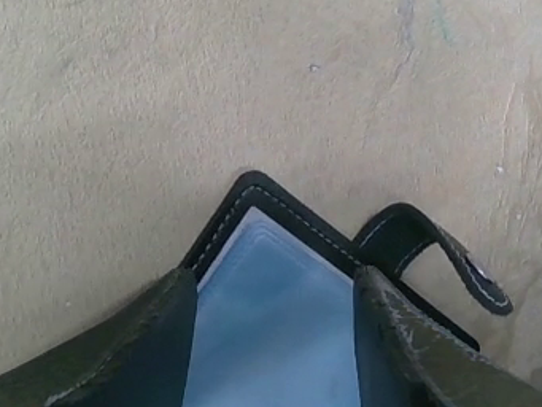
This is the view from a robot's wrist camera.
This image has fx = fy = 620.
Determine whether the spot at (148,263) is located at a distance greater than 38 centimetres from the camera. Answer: No
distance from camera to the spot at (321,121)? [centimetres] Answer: 17.0 centimetres
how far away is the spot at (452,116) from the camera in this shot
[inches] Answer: 7.5 inches
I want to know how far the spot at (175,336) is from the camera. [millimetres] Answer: 124 millimetres
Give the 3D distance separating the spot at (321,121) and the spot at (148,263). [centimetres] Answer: 6.0 centimetres
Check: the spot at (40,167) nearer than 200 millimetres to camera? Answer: Yes
